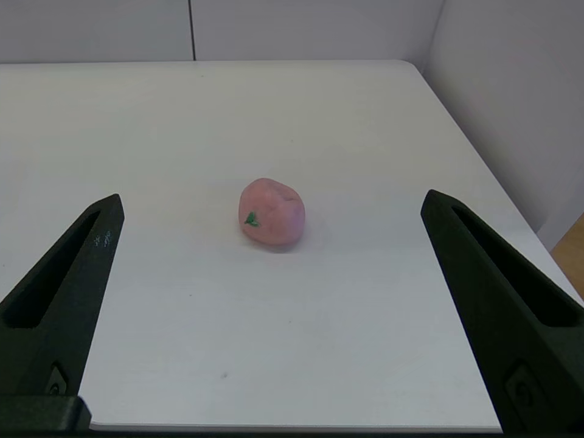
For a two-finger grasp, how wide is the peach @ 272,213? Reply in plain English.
About 56 millimeters.
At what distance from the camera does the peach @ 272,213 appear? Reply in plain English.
Around 315 millimeters.
